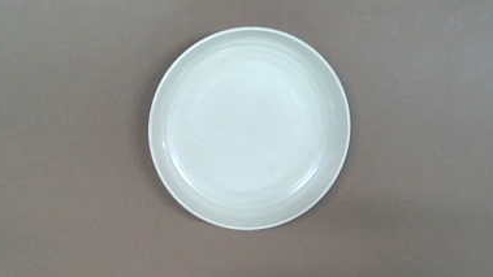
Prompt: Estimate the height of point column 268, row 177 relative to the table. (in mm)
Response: 0

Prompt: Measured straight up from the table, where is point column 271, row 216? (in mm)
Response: 16

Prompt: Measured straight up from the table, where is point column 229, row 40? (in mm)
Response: 16

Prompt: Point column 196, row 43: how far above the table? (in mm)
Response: 26

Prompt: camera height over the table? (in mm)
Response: 516

